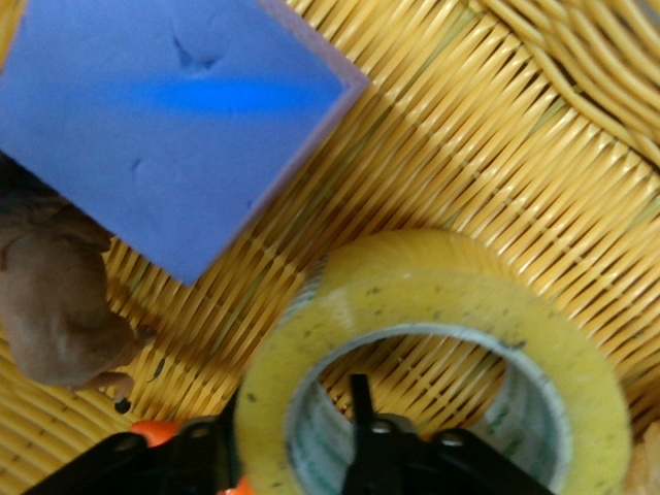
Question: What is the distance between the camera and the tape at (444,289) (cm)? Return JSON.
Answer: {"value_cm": 9.6}

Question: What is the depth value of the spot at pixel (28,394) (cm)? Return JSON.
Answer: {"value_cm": 16.8}

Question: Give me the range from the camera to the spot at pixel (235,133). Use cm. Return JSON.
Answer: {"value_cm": 7.9}

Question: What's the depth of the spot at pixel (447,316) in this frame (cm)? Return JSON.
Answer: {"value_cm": 9.8}

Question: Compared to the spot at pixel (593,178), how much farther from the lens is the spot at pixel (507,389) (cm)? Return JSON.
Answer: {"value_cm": 2.3}

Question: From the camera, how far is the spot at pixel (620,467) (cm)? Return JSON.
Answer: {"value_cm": 10.6}

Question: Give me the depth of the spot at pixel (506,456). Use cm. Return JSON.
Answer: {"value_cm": 13.5}

